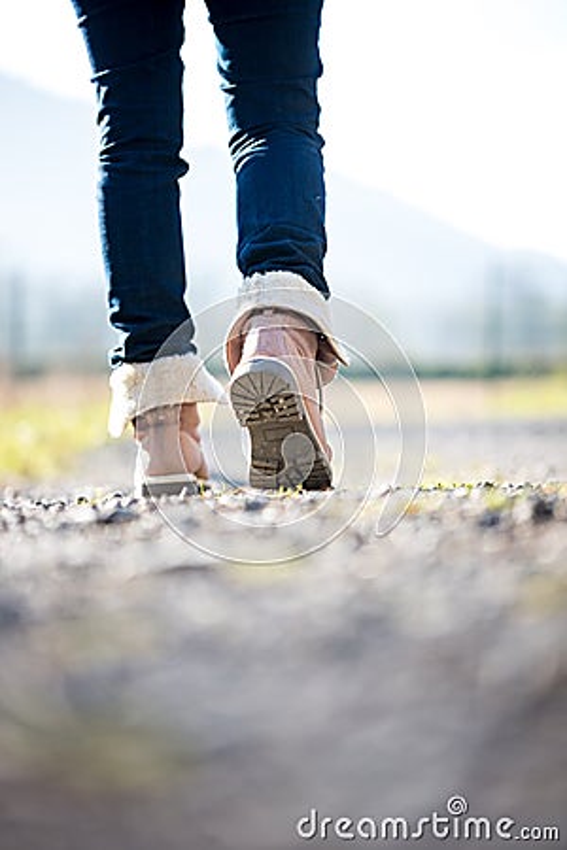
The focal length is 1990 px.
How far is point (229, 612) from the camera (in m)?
1.609
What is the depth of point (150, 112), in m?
2.336
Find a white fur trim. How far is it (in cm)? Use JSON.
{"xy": [284, 299], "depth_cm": 222.4}
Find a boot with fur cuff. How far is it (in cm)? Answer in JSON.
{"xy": [280, 399], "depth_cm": 217.9}
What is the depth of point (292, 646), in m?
1.553
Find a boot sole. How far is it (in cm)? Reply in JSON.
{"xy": [278, 429], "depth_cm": 221.3}
